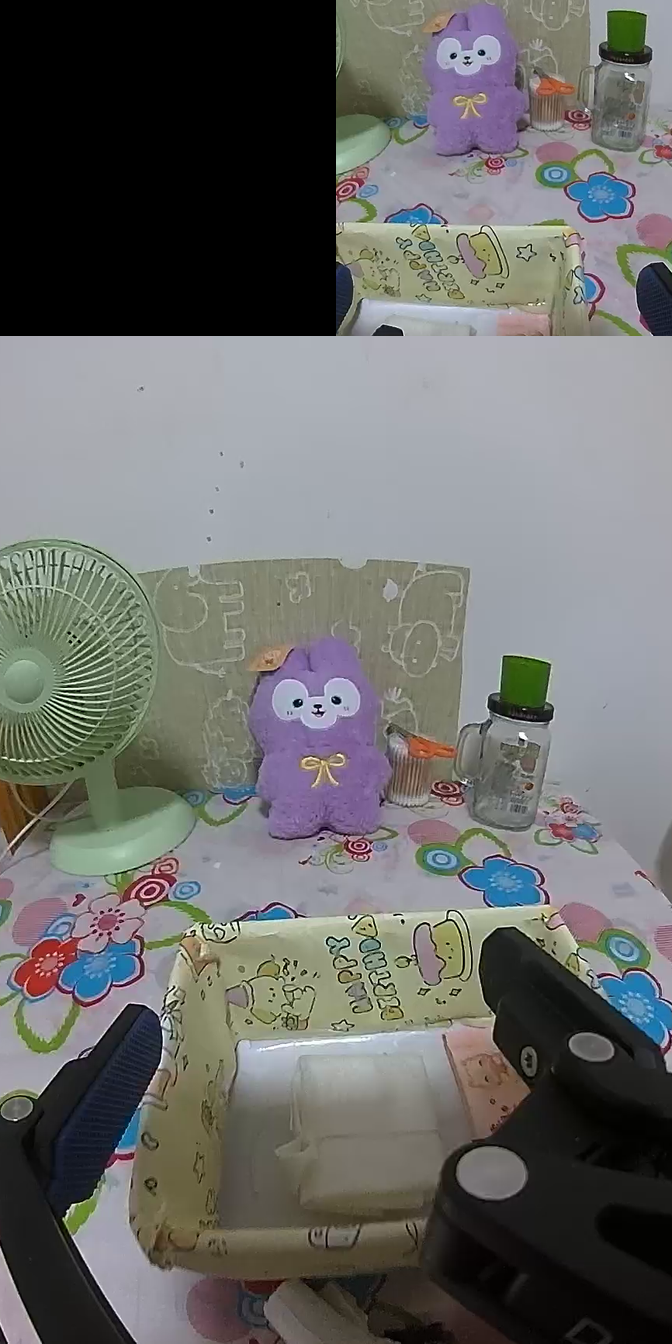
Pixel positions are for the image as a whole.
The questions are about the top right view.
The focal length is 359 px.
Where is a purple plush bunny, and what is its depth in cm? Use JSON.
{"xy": [471, 87], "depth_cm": 46.8}
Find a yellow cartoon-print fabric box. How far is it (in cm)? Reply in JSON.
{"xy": [437, 243], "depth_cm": 24.3}
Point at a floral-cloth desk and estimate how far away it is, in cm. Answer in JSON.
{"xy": [671, 221], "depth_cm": 35.3}
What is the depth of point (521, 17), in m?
0.527
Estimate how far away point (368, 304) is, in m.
0.285
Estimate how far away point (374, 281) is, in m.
0.271
